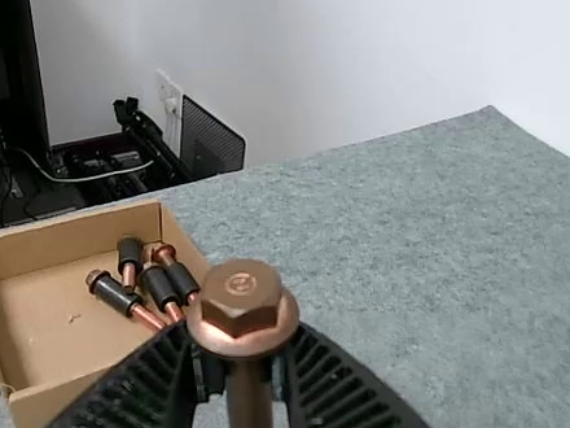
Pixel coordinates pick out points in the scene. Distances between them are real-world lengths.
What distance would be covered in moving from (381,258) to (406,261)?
0.87 inches

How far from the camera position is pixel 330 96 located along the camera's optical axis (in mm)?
1053

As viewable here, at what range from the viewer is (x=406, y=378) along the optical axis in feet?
1.414

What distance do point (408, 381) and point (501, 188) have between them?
0.285 meters

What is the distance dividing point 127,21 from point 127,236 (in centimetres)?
131.7

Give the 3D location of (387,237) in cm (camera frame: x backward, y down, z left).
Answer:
(-56.8, 2.3, -9.9)

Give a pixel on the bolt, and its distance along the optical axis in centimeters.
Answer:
(241, 359), 11.7 centimeters

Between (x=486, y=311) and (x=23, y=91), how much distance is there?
5.225 feet

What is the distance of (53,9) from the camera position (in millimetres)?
1592

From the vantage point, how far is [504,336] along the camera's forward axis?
46.3cm

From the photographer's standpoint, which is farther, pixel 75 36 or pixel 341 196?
pixel 75 36

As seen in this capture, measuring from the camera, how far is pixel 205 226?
592 mm

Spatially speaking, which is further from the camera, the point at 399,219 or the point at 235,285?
the point at 399,219

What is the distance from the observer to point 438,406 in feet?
1.350

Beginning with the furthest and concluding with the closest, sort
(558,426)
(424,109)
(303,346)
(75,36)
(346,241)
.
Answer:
(75,36)
(424,109)
(346,241)
(558,426)
(303,346)

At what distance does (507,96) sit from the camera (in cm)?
75.2

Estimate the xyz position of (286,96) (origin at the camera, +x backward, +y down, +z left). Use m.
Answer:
(-1.172, -0.233, -0.004)

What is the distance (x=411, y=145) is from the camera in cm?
71.0
